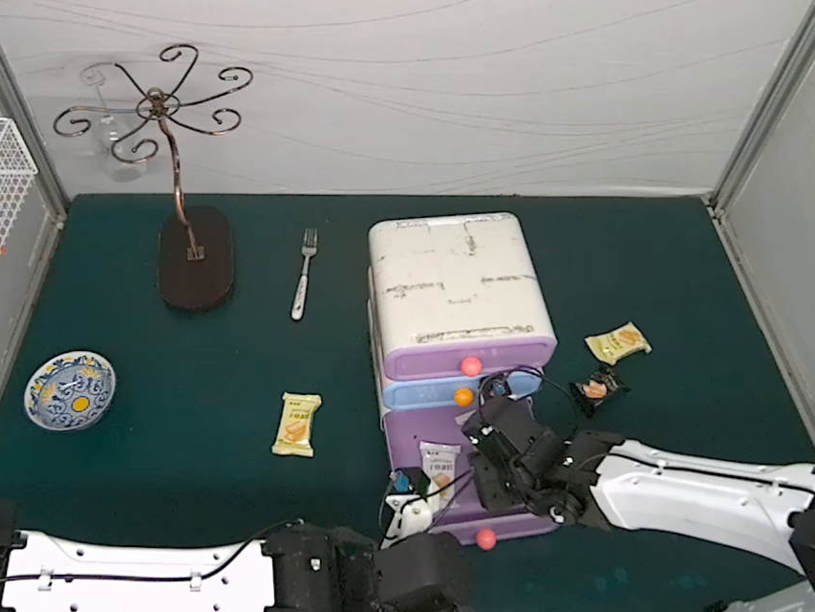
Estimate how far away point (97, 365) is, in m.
0.968
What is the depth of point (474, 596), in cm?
55.8
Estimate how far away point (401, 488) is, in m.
0.681
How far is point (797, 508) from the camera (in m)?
0.477
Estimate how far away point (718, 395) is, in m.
1.003
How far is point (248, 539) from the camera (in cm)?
51.0
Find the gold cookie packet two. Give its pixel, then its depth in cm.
(611, 347), 103.1 cm
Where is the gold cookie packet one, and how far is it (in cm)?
(296, 420), 94.8 cm
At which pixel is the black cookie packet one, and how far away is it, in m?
(589, 396), 0.984 m
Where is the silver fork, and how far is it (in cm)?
(309, 245), 116.2 cm
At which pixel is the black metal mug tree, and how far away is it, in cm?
(195, 253), 112.9 cm
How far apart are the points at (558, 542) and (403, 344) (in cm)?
32.7
